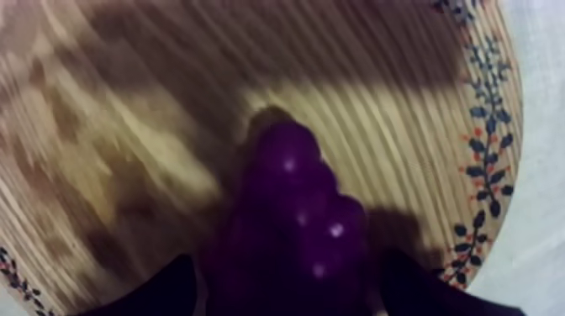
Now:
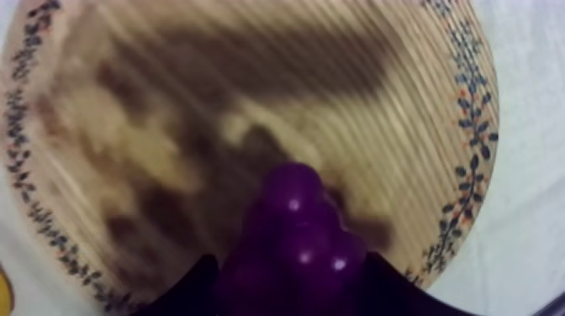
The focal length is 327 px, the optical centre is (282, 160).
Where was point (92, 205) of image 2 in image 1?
[28, 220]
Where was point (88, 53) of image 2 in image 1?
[23, 48]
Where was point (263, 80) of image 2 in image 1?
[212, 95]
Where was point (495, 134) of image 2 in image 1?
[508, 185]
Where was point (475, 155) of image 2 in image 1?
[479, 209]
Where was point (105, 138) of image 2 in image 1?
[38, 148]
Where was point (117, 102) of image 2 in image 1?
[48, 108]
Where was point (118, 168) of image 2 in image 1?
[50, 184]
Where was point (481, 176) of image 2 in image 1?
[483, 234]
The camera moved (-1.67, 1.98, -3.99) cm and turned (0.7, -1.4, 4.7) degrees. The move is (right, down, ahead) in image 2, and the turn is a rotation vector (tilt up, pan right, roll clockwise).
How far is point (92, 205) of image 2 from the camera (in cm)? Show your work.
In image 1: (28, 220)
Lens distortion: too large to triangulate
Estimated depth ~ 19.2 cm
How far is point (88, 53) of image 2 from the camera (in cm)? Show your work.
In image 1: (23, 48)
Lens distortion: too large to triangulate
Estimated depth ~ 16.3 cm
